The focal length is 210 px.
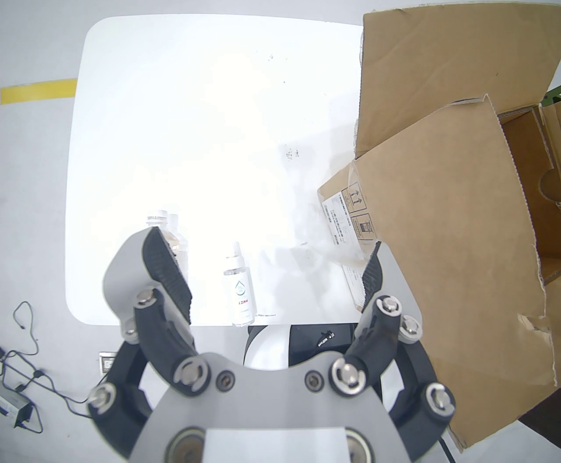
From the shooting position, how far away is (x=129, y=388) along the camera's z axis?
0.069 metres

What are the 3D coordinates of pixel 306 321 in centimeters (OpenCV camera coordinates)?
(6.4, 16.3, 38.8)

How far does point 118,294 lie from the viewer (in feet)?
0.270

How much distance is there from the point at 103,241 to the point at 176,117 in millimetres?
261

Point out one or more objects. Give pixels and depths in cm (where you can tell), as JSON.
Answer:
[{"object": "water bottle", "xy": [169, 227]}, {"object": "small spray bottle", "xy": [239, 284], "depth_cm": 33.9}]

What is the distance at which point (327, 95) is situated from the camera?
0.394 metres

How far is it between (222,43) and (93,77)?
25.5 cm

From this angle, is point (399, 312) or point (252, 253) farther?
point (252, 253)

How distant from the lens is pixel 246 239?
0.381m

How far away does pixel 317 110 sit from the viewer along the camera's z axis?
1.289 feet

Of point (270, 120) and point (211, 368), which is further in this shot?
point (270, 120)

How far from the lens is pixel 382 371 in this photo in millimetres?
65

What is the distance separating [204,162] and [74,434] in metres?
1.458

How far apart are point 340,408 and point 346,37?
0.576 meters

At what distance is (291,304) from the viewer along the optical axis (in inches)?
15.19

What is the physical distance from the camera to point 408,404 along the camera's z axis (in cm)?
6.7

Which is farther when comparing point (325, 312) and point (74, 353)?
point (74, 353)

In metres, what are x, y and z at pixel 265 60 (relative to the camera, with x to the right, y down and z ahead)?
(-0.012, -0.332, 0.388)
